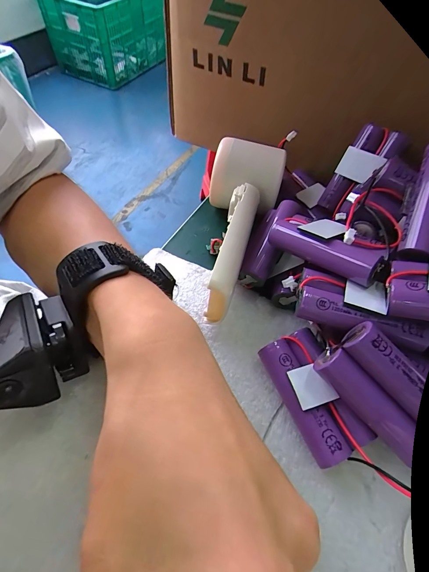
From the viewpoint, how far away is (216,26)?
233mm

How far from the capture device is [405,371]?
0.138 meters

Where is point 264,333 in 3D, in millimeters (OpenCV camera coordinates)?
(33, 31, 198)

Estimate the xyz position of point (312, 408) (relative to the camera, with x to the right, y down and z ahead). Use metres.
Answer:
(0.050, 0.062, 0.154)

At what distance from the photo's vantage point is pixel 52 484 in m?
0.147

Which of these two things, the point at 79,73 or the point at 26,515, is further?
the point at 79,73

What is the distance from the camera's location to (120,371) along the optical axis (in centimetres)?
11.4

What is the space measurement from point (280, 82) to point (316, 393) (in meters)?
0.272

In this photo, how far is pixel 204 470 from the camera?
95mm

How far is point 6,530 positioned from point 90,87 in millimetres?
2332

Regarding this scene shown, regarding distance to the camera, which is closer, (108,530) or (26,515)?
(108,530)

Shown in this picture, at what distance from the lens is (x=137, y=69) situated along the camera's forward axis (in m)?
1.917

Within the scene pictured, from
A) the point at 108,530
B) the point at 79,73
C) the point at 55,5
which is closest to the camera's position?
the point at 108,530

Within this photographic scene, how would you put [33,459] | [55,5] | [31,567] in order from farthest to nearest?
[55,5]
[33,459]
[31,567]

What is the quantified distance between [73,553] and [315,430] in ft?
0.407

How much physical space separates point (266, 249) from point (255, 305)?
0.039 m

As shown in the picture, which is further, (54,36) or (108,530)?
(54,36)

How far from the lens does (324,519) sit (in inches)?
5.75

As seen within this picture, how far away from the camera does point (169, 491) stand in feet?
0.303

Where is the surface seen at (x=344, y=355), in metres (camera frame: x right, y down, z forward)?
(0.063, 0.034, 0.148)

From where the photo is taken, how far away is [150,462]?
9.6 cm

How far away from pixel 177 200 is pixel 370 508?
4.516ft

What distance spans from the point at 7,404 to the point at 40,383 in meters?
0.015
